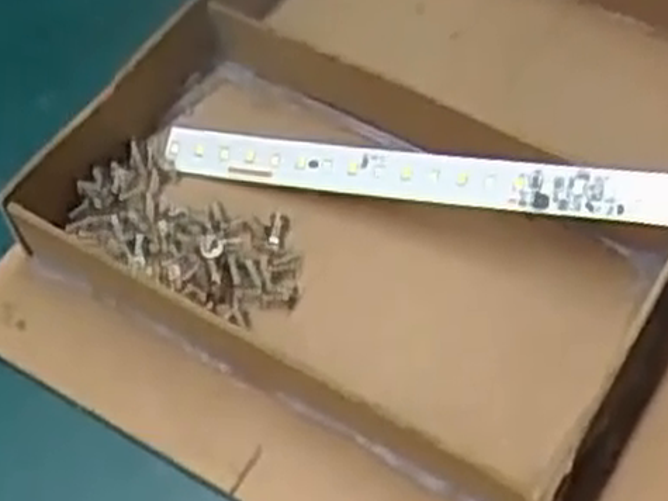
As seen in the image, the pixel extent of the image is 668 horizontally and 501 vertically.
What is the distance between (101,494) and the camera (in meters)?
0.345

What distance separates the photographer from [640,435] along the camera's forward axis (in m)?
0.344

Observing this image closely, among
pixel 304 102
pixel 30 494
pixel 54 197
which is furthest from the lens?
pixel 304 102

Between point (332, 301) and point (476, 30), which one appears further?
point (476, 30)

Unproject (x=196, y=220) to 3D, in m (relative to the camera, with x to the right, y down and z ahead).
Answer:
(-0.049, -0.011, 0.395)

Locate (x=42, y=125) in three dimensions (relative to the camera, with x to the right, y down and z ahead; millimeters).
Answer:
(-113, -49, 431)

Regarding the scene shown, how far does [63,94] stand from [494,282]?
18.9 cm

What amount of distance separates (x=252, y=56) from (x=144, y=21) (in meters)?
0.069

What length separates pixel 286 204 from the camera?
0.395 m

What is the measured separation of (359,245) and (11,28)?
17.8cm

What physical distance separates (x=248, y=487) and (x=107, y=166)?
137mm

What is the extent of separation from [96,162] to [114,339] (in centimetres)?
6.9

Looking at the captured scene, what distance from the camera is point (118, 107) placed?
0.404 m

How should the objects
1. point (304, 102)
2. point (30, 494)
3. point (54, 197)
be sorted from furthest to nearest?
point (304, 102)
point (54, 197)
point (30, 494)

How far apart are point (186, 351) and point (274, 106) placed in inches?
4.45

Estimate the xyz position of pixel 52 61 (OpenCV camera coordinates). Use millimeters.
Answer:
(-113, -77, 445)

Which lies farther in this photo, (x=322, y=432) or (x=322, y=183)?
(x=322, y=183)

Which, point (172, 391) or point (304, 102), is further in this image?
point (304, 102)

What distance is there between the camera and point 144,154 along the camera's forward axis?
41.2cm

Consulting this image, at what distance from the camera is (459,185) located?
380 millimetres

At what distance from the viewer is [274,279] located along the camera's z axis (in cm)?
38.1

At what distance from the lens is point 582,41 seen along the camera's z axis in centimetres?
44.2

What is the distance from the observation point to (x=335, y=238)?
0.388 metres
